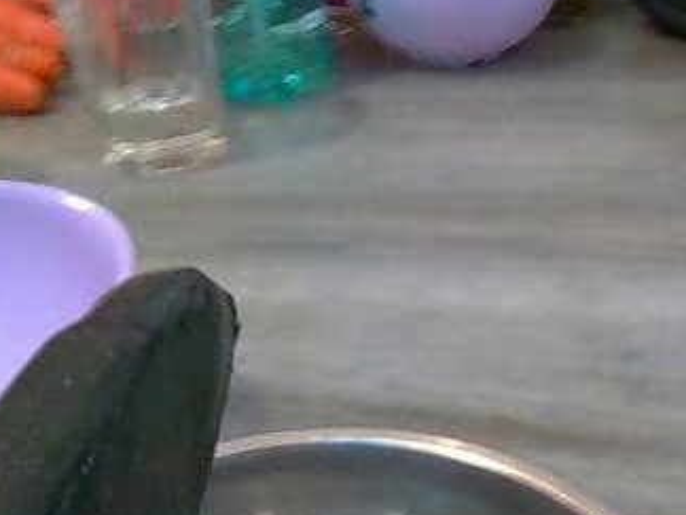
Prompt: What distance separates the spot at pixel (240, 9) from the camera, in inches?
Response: about 17.7 in

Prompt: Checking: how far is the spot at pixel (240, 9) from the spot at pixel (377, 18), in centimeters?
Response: about 8.3 cm

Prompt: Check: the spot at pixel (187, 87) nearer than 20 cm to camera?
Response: no

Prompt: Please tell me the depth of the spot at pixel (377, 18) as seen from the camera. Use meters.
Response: about 0.492 m

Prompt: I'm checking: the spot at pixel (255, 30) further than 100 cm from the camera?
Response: no

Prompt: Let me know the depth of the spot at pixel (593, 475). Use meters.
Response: about 0.208 m

